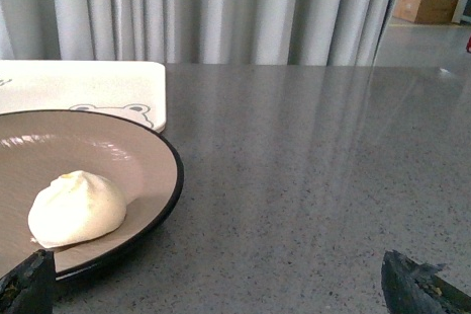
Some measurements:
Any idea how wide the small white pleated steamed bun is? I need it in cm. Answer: 6 centimeters
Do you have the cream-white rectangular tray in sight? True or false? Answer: True
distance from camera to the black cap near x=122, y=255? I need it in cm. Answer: I don't see any black cap in this image.
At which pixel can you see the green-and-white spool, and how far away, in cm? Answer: I don't see any green-and-white spool in this image.
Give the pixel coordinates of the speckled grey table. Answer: x=308, y=178
